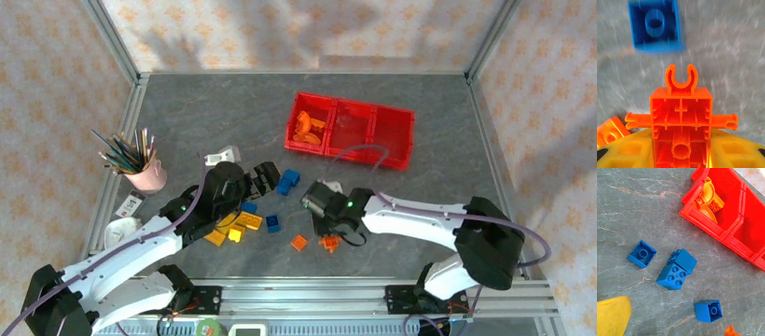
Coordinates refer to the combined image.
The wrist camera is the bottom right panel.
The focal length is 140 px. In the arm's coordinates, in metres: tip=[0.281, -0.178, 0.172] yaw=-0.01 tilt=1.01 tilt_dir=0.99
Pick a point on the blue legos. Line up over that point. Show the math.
Blue legos: pixel (676, 270)
Going straight down, the gripper lands at: (630, 302)
Offset right in the image ≈ 0.054 m
Offset up in the image ≈ 0.050 m
Image right, in the arm's axes = (cos(yaw), sin(yaw)) = (cos(-0.01), sin(-0.01)) = (1.000, -0.010)
Image up, in the arm's axes = (-sin(yaw), cos(yaw)) = (0.010, 1.000)
Move = offset right × image right + offset up × image up = 0.054 × (1.000, -0.010) + 0.050 × (0.010, 1.000) = (0.054, 0.049) m
Target = tip + move = (0.281, -0.178) + (0.054, 0.049) = (0.335, -0.129) m
Length of the move = √(0.054² + 0.049²) = 0.073 m
Lined up before the move (within 0.02 m)? 0.073 ≥ 0.02, so no
